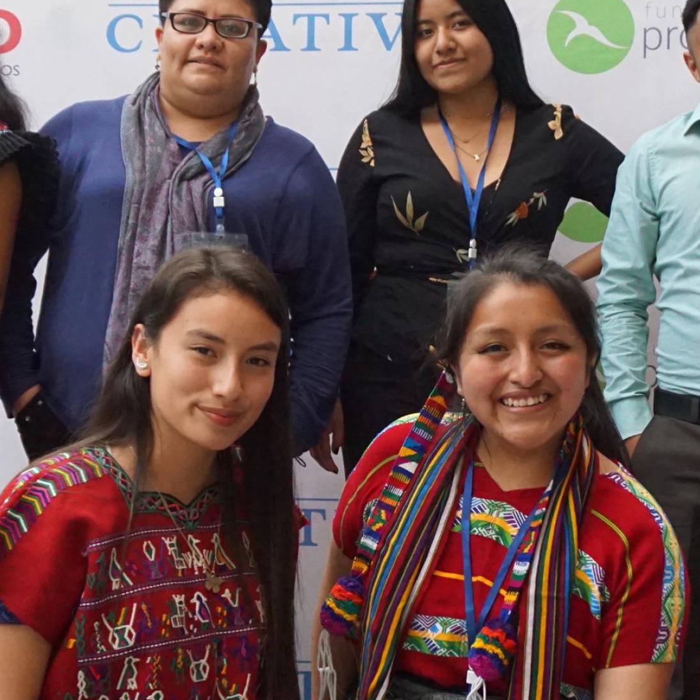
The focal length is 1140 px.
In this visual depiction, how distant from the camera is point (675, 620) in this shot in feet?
5.53

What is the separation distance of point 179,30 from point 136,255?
47 cm

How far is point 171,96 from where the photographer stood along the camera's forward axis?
2311 mm

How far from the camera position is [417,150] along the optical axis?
8.47 feet

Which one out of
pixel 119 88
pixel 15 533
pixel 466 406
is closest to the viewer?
pixel 15 533

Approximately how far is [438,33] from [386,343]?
0.71 m

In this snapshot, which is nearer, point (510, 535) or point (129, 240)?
point (510, 535)

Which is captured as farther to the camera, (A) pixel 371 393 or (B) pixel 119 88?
(B) pixel 119 88

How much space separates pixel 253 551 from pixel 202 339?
35 cm

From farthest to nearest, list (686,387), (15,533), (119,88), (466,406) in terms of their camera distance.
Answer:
(119,88) > (686,387) > (466,406) > (15,533)

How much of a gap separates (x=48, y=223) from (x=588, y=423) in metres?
1.13

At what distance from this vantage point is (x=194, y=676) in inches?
66.8

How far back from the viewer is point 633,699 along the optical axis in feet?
5.39

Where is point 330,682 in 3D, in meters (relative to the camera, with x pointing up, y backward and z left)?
(-0.56, -1.92, 0.03)

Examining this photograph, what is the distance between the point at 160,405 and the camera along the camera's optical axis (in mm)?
1758

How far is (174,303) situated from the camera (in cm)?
176

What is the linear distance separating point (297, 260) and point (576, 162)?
0.72 metres

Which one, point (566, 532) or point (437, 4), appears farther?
point (437, 4)

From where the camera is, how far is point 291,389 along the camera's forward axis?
2.27 metres

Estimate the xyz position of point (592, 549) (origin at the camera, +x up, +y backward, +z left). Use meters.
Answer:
(-0.30, -1.72, -0.37)

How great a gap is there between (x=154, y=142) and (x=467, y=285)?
2.48 ft

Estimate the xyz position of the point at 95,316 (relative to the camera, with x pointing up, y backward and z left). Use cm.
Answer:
(7, -222, 49)

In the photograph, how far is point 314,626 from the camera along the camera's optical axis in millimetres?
2059
